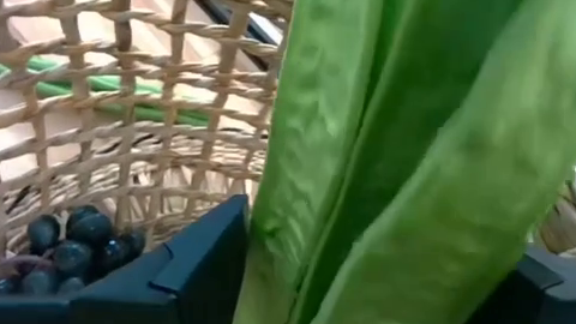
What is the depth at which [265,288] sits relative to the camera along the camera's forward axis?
97mm

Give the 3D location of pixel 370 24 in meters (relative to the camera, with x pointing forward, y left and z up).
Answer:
(0.071, -0.015, 0.025)

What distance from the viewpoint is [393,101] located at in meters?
0.07

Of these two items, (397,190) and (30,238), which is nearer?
(397,190)

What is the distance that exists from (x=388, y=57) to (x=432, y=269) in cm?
3.9

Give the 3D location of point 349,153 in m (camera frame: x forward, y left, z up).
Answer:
(0.077, -0.012, 0.002)

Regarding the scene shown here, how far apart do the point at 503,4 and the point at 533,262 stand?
0.04 metres

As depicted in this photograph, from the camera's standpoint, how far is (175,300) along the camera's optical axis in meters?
0.06

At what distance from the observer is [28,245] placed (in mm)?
244

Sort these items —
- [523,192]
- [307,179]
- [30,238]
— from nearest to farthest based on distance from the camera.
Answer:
1. [523,192]
2. [307,179]
3. [30,238]

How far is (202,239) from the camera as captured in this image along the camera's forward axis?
0.08m

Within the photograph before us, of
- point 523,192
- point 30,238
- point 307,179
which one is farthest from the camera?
point 30,238

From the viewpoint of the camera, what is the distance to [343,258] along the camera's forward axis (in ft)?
0.27

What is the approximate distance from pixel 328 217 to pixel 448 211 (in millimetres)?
26

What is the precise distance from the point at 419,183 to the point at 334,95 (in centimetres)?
2.5

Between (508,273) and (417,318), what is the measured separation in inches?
0.76

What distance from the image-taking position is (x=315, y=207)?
0.08 metres

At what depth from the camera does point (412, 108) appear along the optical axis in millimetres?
71

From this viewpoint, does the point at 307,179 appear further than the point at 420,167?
Yes

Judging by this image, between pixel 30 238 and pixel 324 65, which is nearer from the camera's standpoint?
pixel 324 65

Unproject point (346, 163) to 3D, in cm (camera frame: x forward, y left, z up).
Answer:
(7.8, -1.2, 0.0)

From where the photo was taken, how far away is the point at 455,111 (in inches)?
2.67
